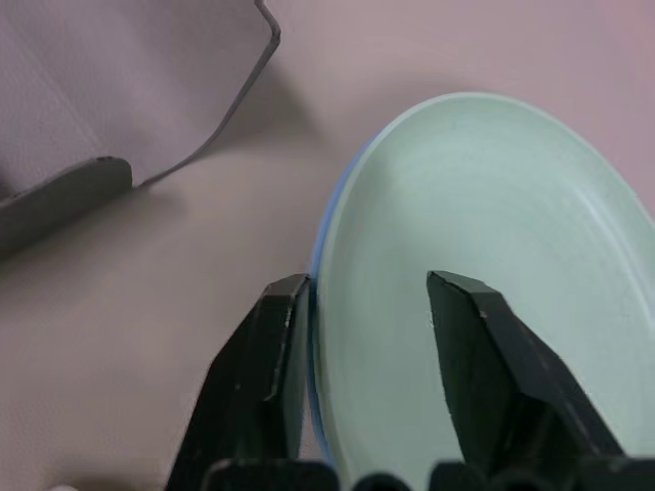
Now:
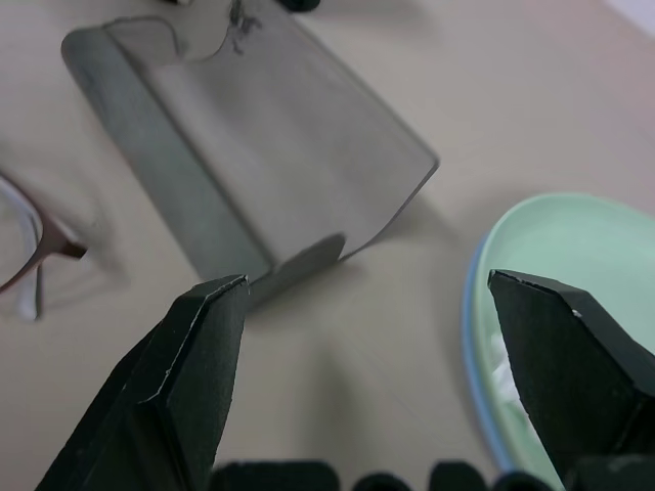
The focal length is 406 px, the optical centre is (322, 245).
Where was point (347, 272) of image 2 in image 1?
[152, 202]
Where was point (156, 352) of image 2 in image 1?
on the gripper
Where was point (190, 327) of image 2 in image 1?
on the gripper
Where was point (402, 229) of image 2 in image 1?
[248, 134]
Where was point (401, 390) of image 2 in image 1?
hidden
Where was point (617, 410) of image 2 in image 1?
on the gripper
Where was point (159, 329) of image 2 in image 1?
on the gripper
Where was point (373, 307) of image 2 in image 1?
[187, 256]
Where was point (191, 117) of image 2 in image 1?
out of view
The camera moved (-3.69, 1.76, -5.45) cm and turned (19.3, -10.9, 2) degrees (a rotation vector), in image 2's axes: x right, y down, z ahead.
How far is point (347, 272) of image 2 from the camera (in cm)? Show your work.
Match in image 1: (152, 202)
Lens distortion: small
Corrected for the turn = (152, 202) rotated by (-19.3, 10.9, -2) degrees = (236, 344)
Disparity in x = 236 - 347 = -111 px
Pixels from centre = 236 - 322 = -86 px
Depth = (focal length * move right - pixels from centre * move ahead) / disparity = (406 * (-3.69) - (-86) * (-5.45)) / (-111) = (-1498.14 - 468.7) / (-111) = -1966.84 / (-111) = 17.7 cm
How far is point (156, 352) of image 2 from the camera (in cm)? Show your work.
Match in image 1: it moves with the camera, so can't triangulate
Estimated depth ≈ 6.7 cm
